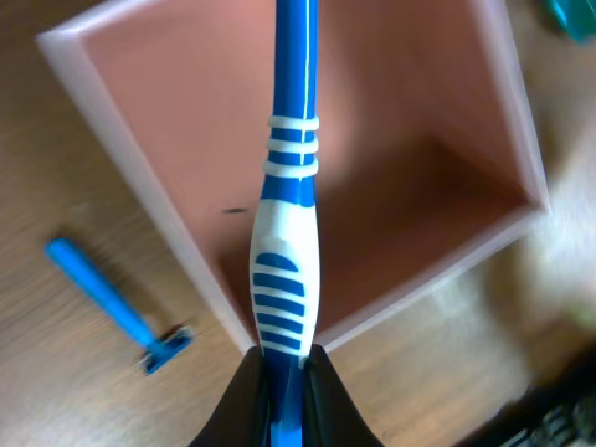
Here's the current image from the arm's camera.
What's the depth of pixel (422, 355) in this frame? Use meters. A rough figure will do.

0.36 m.

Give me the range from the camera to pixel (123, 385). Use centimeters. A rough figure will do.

29 cm.

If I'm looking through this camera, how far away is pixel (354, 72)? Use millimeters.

281 mm.

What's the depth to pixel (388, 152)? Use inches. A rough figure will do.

12 in.

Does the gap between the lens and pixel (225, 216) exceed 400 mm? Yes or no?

No.

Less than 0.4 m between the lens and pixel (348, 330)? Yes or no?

Yes.

